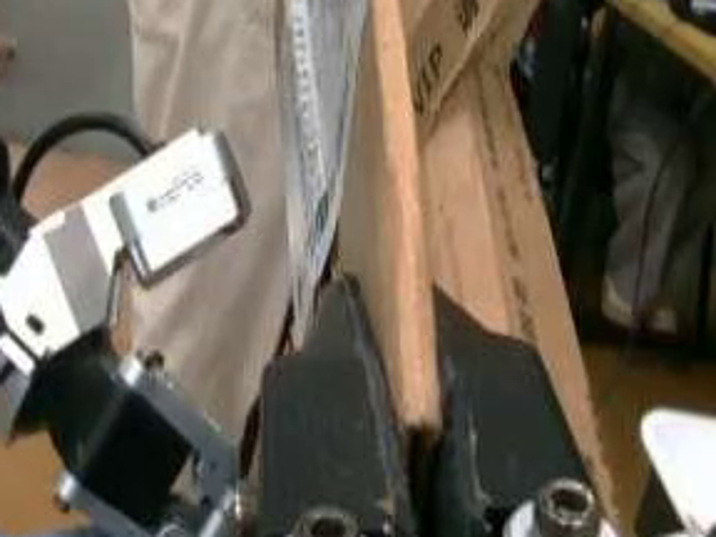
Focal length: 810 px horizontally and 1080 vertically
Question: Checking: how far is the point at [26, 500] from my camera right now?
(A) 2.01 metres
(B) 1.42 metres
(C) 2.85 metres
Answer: (B) 1.42 metres

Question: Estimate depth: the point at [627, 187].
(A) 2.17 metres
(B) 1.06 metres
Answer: (A) 2.17 metres

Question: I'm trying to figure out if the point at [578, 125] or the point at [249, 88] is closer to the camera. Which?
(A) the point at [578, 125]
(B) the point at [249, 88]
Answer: (B) the point at [249, 88]

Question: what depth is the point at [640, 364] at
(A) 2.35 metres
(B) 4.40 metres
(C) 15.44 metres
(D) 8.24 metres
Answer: (A) 2.35 metres

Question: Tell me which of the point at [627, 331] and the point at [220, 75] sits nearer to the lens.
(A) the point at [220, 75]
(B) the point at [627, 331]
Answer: (A) the point at [220, 75]

